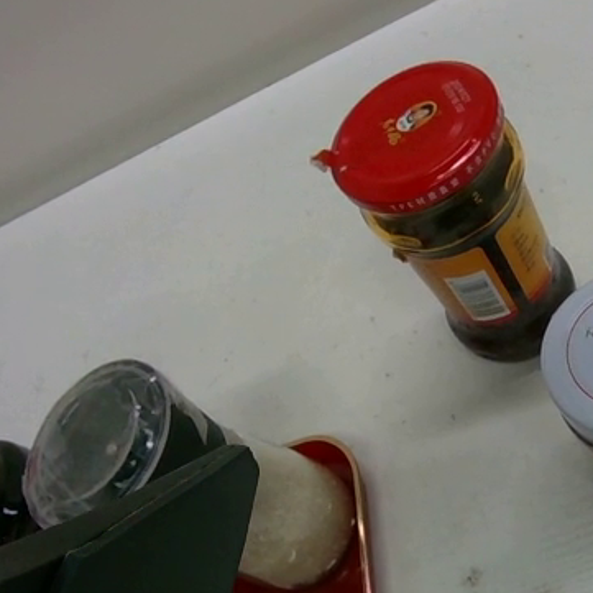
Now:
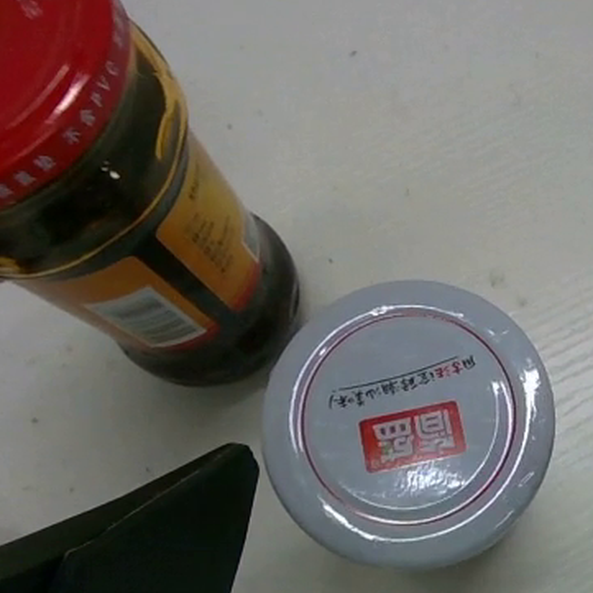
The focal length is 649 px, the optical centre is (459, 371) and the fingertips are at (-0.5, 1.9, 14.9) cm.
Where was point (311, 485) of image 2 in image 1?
[568, 381]
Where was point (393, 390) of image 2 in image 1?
out of view
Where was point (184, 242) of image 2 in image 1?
[509, 244]
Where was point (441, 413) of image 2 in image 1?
out of view
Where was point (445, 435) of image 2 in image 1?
out of view
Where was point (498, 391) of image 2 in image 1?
out of view
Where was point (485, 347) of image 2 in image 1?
out of view
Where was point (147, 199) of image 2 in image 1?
[494, 212]
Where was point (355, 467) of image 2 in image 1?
out of view
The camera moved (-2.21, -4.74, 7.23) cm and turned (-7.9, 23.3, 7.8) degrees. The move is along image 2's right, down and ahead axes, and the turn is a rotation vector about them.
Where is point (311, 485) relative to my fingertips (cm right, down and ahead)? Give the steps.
Same point in image 1: (568, 381)
Lens distortion: small
With the camera's turn undone = (568, 381) rotated by (7.9, -23.3, -7.8) degrees = (294, 293)
Shift in y = 293 - 485 = -192 px
Pixels from centre = 293 - 371 = -78 px
Depth = (focal length * move down - pixels from centre * move ahead) / shift = (649 * (-4.74) - (-78) * 7.23) / (-192) = (-3076.26 - (-563.94)) / (-192) = -2512.32 / (-192) = 13.1 cm
Right of the camera = (x - centre x) * depth / focal length = (311 - 459) * 13.1 / 649 = -3.0 cm
Down from the camera = (y - centre y) * depth / focal length = (485 - 371) * 13.1 / 649 = 2.3 cm
Offset = (right, down, depth) - fingertips = (-3.0, 2.3, 13.1) - (-0.5, 1.9, 14.9) = (-2.5, 0.4, -1.8) cm
Would the fingertips close on that exact spot? maybe
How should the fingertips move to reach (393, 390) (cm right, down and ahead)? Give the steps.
Same point in image 1: out of view, so can't triangulate
Depth by eye ~ 13.5 cm
Right of the camera = (x - centre x) * depth / focal length = (393 - 459) * 13.5 / 649 = -1.4 cm
Down from the camera = (y - centre y) * depth / focal length = (390 - 371) * 13.5 / 649 = 0.4 cm
Offset = (right, down, depth) - fingertips = (-1.4, 0.4, 13.5) - (-0.5, 1.9, 14.9) = (-0.9, -1.5, -1.4) cm
Would the fingertips close on that exact spot? no
